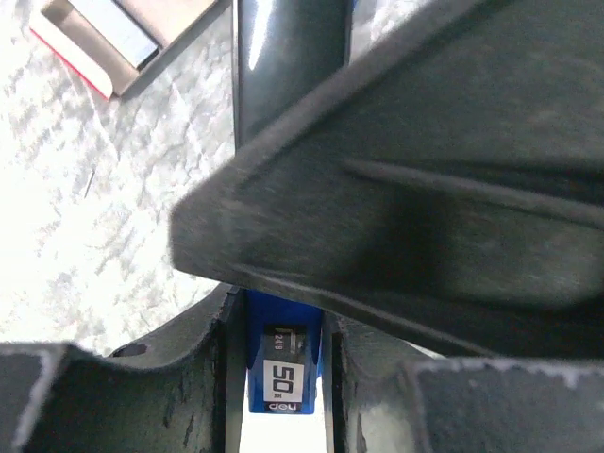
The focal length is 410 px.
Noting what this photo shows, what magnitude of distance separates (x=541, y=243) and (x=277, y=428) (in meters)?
0.179

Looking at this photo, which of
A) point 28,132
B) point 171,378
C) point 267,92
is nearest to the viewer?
point 171,378

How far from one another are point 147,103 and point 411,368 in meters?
0.171

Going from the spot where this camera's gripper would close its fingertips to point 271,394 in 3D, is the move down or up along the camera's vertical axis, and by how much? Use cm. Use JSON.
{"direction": "down", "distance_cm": 3.7}

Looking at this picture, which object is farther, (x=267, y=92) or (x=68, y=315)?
(x=68, y=315)

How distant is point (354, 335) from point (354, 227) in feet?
0.111

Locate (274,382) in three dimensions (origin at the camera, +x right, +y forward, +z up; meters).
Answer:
(-0.009, 0.133, -0.051)

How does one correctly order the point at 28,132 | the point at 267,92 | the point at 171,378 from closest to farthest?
the point at 171,378, the point at 267,92, the point at 28,132

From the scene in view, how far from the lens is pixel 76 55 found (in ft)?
0.512

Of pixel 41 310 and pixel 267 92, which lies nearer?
pixel 267 92

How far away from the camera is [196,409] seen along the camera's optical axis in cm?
6.3

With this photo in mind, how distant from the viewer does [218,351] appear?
0.263 ft

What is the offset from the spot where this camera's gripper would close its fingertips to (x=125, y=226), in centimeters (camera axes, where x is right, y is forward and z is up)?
(-7.1, 2.7, 1.9)

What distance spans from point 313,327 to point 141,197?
0.328ft

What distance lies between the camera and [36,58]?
16.4cm

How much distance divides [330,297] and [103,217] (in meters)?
0.141

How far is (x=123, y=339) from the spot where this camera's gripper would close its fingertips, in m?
0.086

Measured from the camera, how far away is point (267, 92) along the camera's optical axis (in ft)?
0.309

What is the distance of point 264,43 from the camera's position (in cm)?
9.0

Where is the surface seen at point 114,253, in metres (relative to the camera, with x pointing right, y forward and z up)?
(-0.081, 0.176, -0.012)

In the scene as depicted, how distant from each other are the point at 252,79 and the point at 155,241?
108 millimetres

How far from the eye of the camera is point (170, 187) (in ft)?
0.587

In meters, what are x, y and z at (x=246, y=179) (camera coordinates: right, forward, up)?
(-0.008, 0.062, 0.007)

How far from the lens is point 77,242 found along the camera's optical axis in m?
0.172

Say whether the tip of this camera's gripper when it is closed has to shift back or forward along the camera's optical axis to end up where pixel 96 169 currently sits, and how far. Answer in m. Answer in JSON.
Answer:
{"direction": "forward", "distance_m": 0.022}

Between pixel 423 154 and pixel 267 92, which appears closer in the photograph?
pixel 423 154

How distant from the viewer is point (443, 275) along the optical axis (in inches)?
2.37
